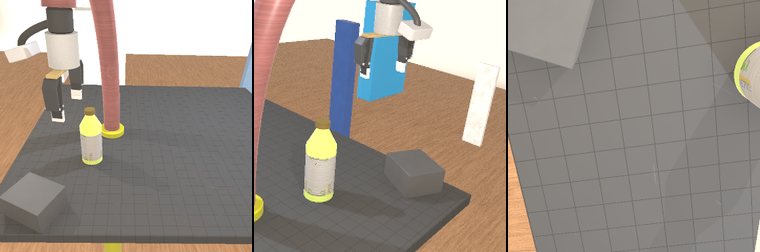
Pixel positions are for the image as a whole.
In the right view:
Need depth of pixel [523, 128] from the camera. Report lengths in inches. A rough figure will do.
15 in
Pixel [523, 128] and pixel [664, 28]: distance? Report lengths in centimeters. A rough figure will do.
18 cm
